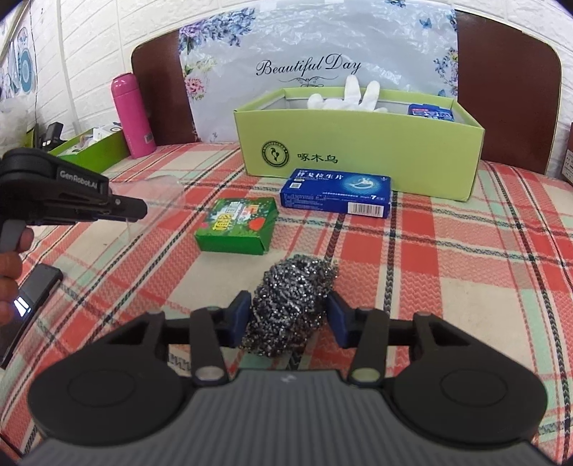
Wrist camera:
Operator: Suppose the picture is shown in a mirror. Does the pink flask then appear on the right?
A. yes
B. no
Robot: A
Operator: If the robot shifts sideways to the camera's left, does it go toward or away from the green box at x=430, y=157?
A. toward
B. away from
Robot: B
